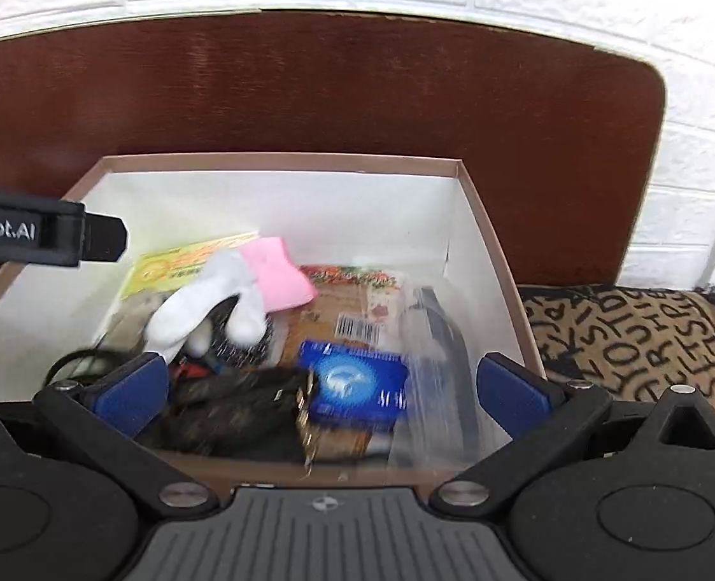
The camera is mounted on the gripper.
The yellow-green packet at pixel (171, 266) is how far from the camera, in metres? Looks like 0.382 metres.
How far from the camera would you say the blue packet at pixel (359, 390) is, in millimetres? It's roughly 293 millimetres from the lens.
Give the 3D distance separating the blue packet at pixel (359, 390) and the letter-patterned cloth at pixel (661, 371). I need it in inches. Looks like 10.6 inches.
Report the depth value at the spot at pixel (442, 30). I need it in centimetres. The depth is 31.8 centimetres.
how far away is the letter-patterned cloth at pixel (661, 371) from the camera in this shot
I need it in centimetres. It's 35.0 centimetres away.
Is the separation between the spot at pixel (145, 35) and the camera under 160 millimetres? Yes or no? no
